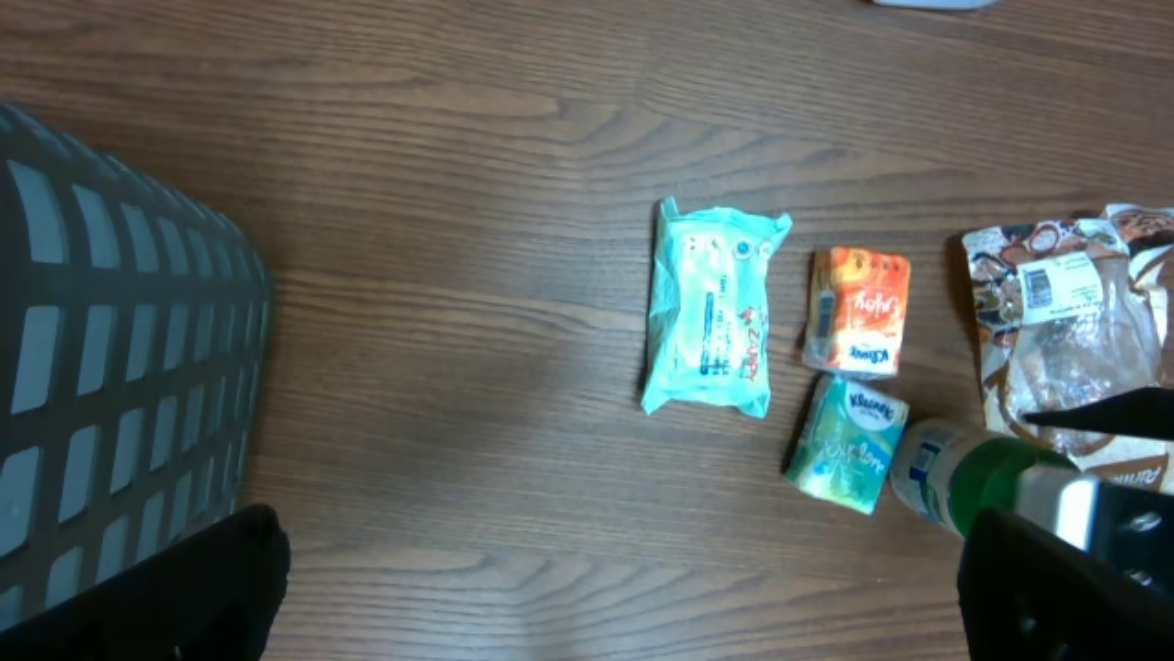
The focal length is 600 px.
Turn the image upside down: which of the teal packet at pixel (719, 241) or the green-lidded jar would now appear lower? the teal packet
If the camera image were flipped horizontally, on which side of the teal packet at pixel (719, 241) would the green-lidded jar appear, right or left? left
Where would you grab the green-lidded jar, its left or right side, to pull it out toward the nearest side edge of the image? right
